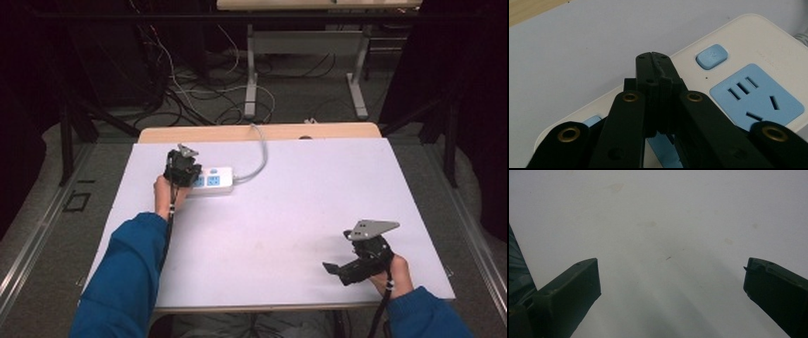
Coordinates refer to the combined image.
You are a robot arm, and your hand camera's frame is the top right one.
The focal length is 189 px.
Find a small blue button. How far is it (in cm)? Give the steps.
Position in the image: (712, 56)
Edges: (699, 64), (724, 49)
Size in pixels = sqrt((724 - 699)^2 + (64 - 49)^2) = 29 px
Physical size ≈ 1.8 cm
Distance = focal length * physical size / size in pixels = 189 * 1.8 / 29 = 11.7 cm
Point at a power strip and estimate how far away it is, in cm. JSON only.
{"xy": [753, 42], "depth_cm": 11.7}
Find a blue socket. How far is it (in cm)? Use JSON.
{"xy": [756, 104], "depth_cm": 9.8}
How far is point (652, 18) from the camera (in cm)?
17.9
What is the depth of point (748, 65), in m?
0.110
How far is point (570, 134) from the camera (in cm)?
6.0
